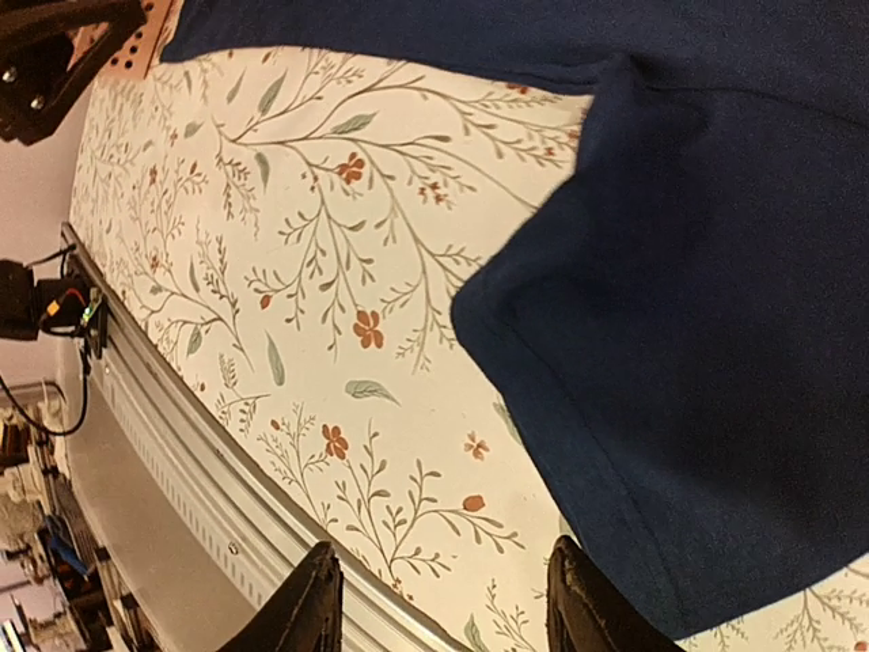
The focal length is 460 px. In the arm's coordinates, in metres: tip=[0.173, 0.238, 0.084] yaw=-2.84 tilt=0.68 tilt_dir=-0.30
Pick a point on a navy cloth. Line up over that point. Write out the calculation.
Navy cloth: at (668, 326)
Where the gripper would land: (559, 455)
Offset right in the picture ≈ 0.035 m
Offset up in the picture ≈ 0.047 m
Picture right, in the arm's axes = (cos(yaw), sin(yaw)) = (cos(-2.84), sin(-2.84)) = (-0.955, -0.297)
Picture up, in the arm's axes = (-sin(yaw), cos(yaw)) = (0.297, -0.955)
Move = offset right × picture right + offset up × picture up = 0.035 × (-0.955, -0.297) + 0.047 × (0.297, -0.955) = (-0.019, -0.055) m
New position = tip + move = (0.173, 0.238) + (-0.019, -0.055) = (0.154, 0.183) m
Length of the move = √((-0.019)² + (-0.055)²) = 0.058 m
Lined up to begin with (within 0.02 m)? 0.058 ≥ 0.02, so no
